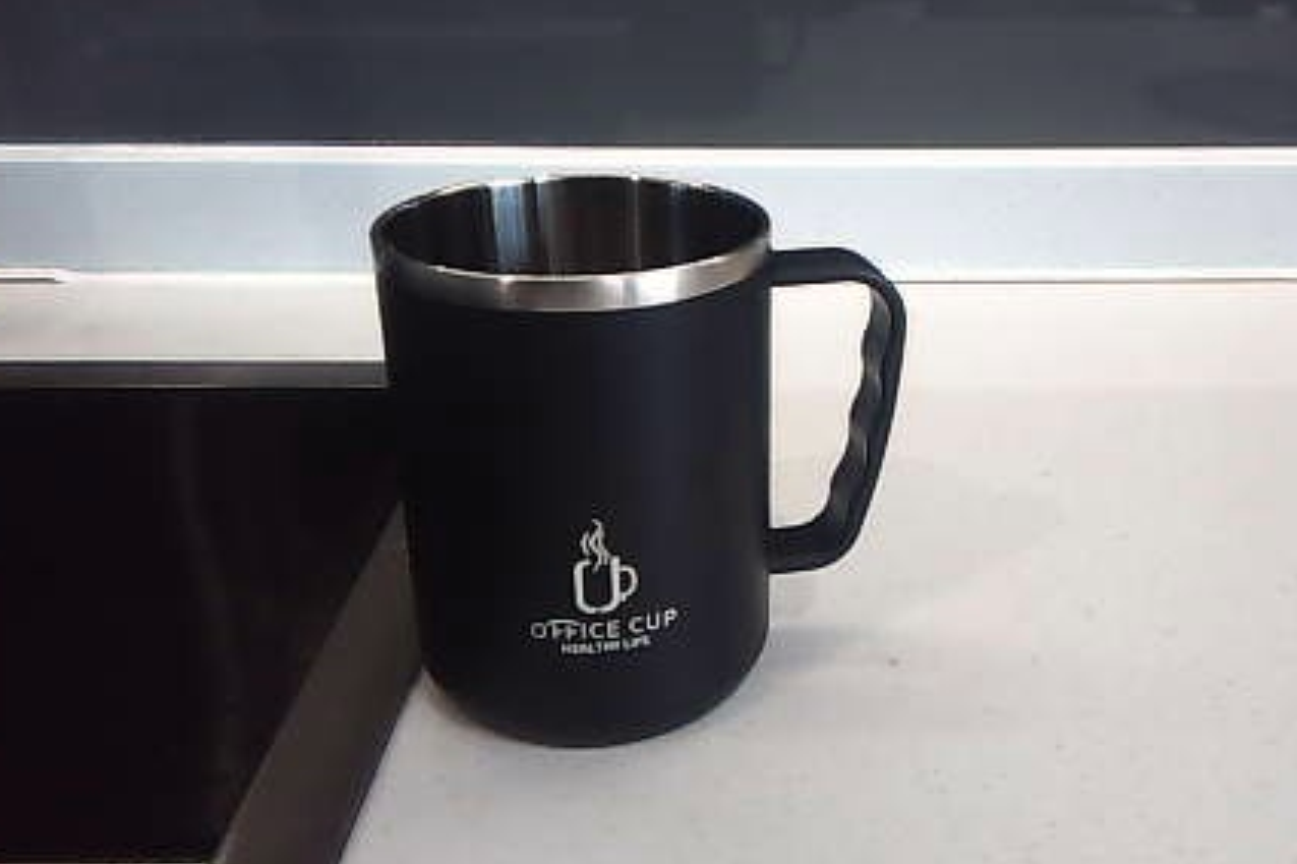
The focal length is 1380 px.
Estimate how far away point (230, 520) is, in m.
0.485
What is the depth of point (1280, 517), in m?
0.414
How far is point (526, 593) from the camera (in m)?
0.266
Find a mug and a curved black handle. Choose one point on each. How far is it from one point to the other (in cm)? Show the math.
Mug: at (575, 322), depth ≈ 24.3 cm
Curved black handle: at (798, 548), depth ≈ 34.3 cm
Offset across the image ≈ 6.2 cm
Depth offset = 34.3 - 24.3 = 10.0 cm
Straight-line distance = √(offset across the image² + depth offset²) = √(6.2² + 10.0²) = 11.8 cm
